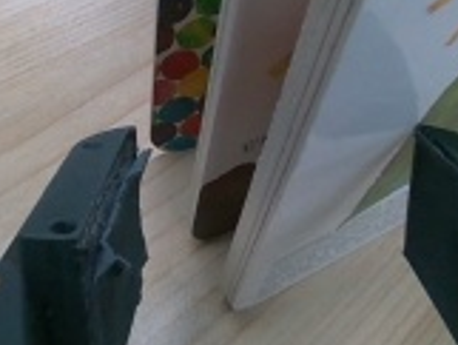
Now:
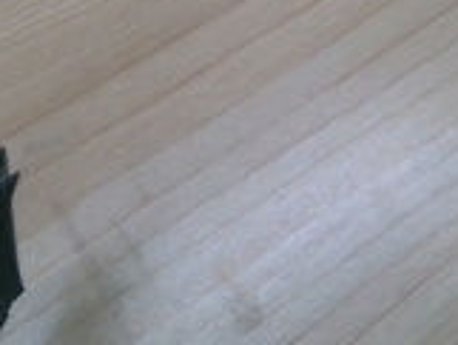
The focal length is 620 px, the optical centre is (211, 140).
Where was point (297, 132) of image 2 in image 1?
hidden
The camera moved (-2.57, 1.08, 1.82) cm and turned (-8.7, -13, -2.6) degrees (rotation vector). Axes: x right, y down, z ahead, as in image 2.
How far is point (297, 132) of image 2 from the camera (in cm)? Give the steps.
In image 1: hidden, so can't triangulate
Depth ~ 13.2 cm
